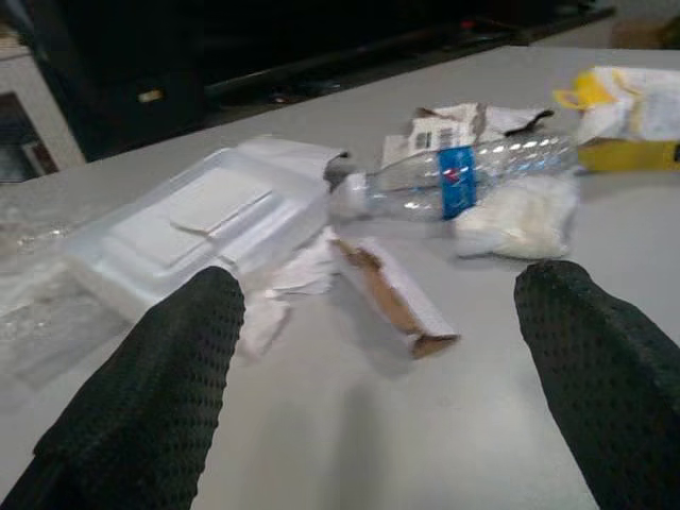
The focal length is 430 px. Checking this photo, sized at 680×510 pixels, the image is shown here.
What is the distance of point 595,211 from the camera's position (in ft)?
0.986

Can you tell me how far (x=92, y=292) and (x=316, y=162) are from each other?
21.3 centimetres

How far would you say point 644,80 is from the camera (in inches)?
13.39

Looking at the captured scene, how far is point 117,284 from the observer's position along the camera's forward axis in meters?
0.253

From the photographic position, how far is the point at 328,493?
0.164 m

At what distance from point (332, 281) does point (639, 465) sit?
223 millimetres

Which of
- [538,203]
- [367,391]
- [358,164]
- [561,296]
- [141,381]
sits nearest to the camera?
[141,381]

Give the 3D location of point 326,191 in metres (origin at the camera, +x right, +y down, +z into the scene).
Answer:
(-0.013, -0.047, 0.311)

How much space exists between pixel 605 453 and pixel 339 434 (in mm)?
132

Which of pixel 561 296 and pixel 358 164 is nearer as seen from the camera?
pixel 561 296

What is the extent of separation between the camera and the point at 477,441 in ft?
0.562

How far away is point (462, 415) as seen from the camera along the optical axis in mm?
182

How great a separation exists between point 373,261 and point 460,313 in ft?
0.190

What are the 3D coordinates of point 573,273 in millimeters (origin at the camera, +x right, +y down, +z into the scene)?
(45, 3, 85)

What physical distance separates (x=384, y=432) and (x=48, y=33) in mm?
1198

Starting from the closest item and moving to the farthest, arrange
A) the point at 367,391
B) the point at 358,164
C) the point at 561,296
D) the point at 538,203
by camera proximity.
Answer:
1. the point at 561,296
2. the point at 367,391
3. the point at 538,203
4. the point at 358,164

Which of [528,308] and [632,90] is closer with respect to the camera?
[528,308]

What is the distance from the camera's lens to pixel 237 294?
9.7cm

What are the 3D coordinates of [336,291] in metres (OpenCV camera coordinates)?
(-0.005, 0.022, 0.270)

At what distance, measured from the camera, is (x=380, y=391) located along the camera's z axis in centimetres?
20.0

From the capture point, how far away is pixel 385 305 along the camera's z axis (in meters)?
0.228

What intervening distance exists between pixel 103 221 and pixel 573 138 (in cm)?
33.3

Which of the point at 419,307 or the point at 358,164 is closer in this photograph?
the point at 419,307
